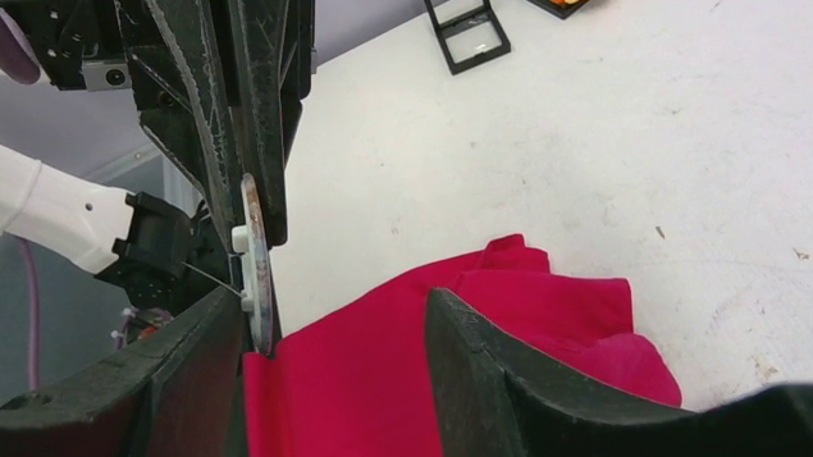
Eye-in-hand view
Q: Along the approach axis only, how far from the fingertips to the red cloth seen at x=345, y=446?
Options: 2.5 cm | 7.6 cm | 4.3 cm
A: 7.6 cm
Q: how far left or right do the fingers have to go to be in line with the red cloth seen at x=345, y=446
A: right by 0.5 cm
